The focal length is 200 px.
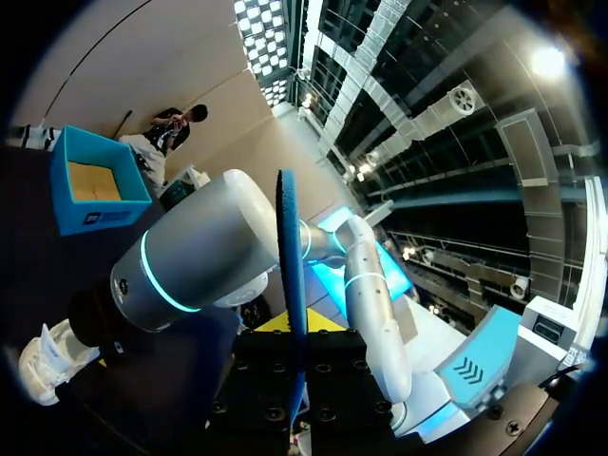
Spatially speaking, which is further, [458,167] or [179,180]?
[458,167]

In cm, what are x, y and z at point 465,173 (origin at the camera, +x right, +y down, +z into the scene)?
(379.2, -138.7, 338.5)

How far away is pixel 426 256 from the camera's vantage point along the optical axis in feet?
21.036

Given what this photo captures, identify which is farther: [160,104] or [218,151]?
[218,151]

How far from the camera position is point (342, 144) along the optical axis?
6634 mm

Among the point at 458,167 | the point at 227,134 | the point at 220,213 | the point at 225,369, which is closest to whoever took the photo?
the point at 220,213

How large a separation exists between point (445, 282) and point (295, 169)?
283.38 inches

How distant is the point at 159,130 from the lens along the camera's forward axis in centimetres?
147.7

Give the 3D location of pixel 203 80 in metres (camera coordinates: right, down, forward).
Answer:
(-1.097, -1.703, 1.554)

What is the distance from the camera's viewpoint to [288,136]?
243.7 cm

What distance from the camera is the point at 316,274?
6.085ft

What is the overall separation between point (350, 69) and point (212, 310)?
499.1 cm

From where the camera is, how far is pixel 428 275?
22.459 ft

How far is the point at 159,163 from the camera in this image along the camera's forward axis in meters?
1.537

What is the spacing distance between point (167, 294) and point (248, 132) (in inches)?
110.33

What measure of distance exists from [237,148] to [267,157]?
0.463 m

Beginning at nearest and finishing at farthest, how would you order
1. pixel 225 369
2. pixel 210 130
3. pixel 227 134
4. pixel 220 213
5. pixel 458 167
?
pixel 220 213, pixel 225 369, pixel 210 130, pixel 227 134, pixel 458 167

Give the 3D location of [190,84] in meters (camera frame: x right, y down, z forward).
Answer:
(-1.222, -1.629, 1.487)

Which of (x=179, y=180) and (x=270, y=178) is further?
(x=270, y=178)

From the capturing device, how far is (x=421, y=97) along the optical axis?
2.840 metres

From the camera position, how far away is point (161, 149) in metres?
1.563

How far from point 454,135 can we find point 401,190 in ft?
10.203

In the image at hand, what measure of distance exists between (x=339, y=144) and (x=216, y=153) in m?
5.331
